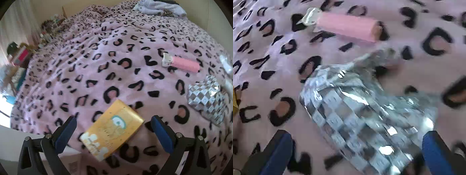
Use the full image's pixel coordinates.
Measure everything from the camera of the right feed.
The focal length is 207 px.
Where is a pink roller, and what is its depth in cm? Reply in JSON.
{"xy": [349, 27], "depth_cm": 23.6}
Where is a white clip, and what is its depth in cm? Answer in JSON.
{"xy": [312, 17], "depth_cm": 26.6}
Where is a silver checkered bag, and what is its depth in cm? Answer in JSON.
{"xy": [360, 112], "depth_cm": 15.4}
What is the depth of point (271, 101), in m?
0.227
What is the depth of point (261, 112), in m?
0.224
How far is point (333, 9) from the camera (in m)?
0.292
